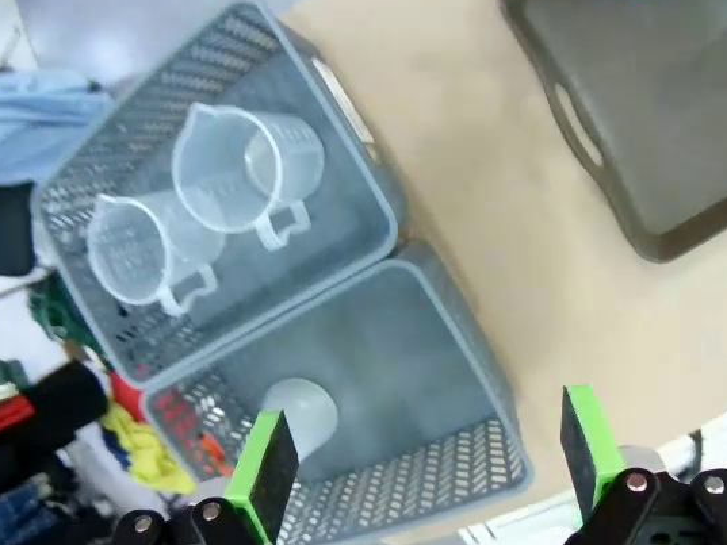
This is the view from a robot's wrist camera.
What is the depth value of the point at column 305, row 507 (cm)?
50.6 cm
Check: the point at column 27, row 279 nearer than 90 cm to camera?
No
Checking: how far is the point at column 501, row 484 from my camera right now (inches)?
14.9 in
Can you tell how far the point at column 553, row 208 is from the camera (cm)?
42.0 cm
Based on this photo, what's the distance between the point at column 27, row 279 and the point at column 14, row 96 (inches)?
34.4 in
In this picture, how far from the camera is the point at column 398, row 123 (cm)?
43.4 cm
